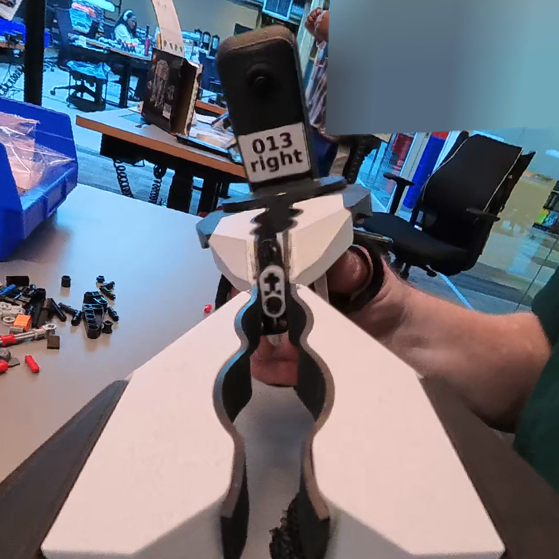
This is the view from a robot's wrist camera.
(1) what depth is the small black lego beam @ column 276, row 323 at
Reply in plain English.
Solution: The depth of the small black lego beam @ column 276, row 323 is 13.8 cm.
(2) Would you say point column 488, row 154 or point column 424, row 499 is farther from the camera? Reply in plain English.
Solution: Of point column 488, row 154 and point column 424, row 499, the one farther from the camera is point column 488, row 154.
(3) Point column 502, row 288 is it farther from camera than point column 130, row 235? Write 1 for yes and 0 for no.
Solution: 1
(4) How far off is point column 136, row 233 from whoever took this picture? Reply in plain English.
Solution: Point column 136, row 233 has a depth from the camera of 55.6 cm.
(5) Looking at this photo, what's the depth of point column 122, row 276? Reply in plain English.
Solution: The camera's distance to point column 122, row 276 comes out to 44.4 cm.
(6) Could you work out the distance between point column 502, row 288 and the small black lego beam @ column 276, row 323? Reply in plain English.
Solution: Straight-line distance, point column 502, row 288 to the small black lego beam @ column 276, row 323: 417.4 cm.
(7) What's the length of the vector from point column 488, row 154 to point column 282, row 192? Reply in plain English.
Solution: The Euclidean distance from point column 488, row 154 to point column 282, row 192 measures 252.4 cm.
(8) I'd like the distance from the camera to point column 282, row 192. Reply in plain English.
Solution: Along the camera's viewing axis, point column 282, row 192 is 26.5 cm out.
